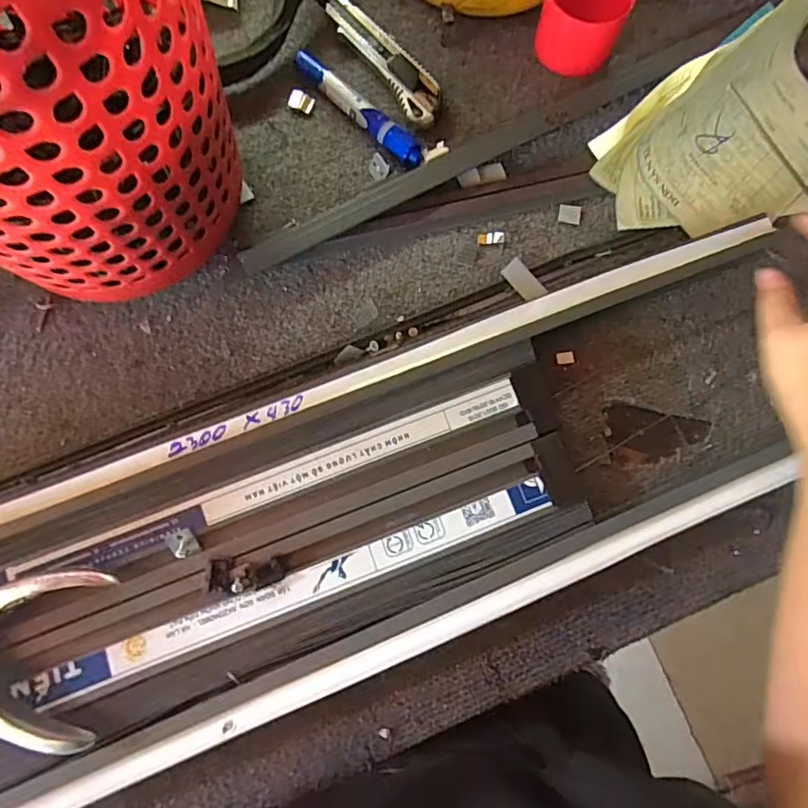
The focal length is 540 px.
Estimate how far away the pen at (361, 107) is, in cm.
42.4
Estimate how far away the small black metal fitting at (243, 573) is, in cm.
33.6
